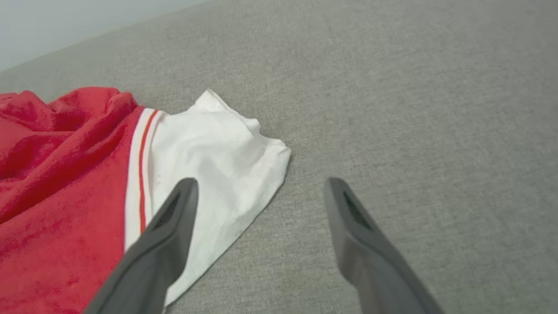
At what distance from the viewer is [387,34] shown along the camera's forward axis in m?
0.276

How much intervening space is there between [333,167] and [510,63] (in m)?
0.149

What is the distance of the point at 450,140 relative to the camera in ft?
0.664

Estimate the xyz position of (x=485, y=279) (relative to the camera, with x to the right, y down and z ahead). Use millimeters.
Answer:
(101, 60, 157)

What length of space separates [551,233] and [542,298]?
0.112 ft

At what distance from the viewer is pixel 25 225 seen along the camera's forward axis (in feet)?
0.666

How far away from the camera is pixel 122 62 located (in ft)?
1.135

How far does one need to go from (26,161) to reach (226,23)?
0.772ft

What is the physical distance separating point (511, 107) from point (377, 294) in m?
0.195

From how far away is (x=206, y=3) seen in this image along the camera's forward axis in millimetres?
415

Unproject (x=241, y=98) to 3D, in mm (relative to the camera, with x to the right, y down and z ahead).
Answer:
(-31, -48, 260)

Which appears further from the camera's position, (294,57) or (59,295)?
(294,57)

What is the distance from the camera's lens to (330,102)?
239 mm

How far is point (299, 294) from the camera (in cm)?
16.8

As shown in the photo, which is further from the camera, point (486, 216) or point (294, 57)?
point (294, 57)

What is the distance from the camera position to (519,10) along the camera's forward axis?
0.267 meters

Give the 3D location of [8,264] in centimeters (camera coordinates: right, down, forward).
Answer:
(-18.1, 7.2, 19.4)

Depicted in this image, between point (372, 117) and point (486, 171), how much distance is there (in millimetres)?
75

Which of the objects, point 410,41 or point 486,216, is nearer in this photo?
point 486,216

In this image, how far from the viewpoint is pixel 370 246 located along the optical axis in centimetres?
8.1

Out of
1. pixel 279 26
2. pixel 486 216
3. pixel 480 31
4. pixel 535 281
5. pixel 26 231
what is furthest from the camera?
pixel 279 26

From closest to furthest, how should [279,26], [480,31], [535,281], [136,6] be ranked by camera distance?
[535,281]
[480,31]
[279,26]
[136,6]

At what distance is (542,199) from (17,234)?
320 mm
